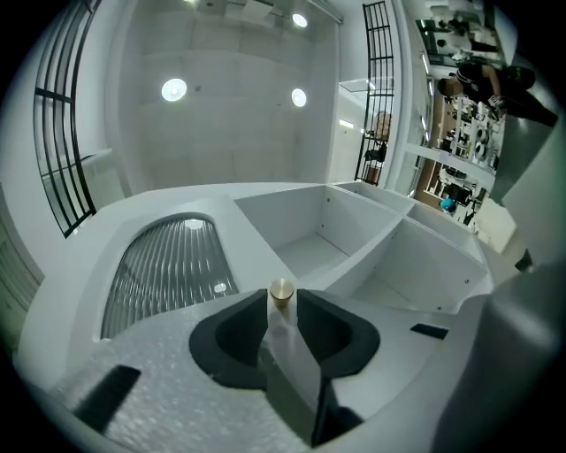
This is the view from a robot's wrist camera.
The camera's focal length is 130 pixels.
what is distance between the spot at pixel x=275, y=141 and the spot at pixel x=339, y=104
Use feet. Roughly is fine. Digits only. 7
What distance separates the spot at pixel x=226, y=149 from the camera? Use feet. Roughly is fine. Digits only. 10
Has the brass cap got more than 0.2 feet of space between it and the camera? Yes
